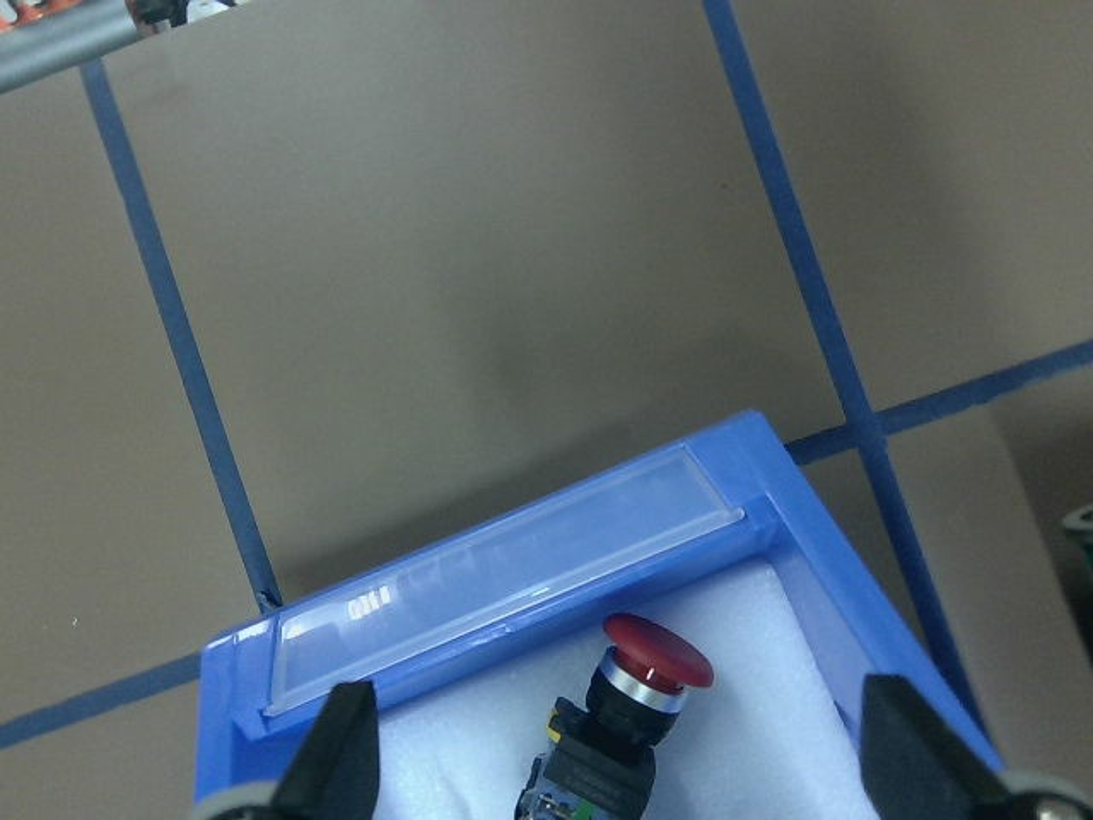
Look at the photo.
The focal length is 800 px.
- What's the range from the camera to the red mushroom-capped button near (651, 650) in cm? Just the number.
= 24.7
- Whats the length of the red mushroom-capped button near (651, 650)
Answer in cm. Just the number.
= 3.7
